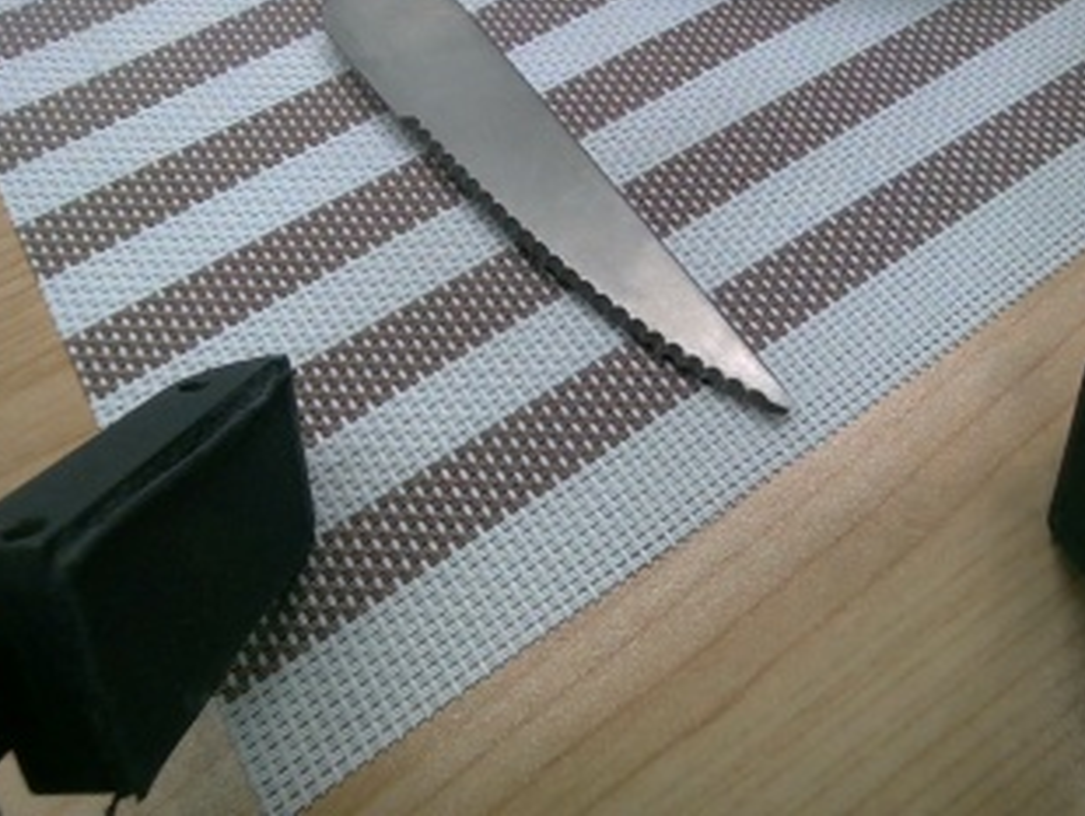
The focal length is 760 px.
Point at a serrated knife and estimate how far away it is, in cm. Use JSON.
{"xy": [558, 239], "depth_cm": 10.9}
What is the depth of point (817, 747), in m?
0.086
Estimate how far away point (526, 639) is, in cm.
9.0
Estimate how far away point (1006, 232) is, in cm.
11.3
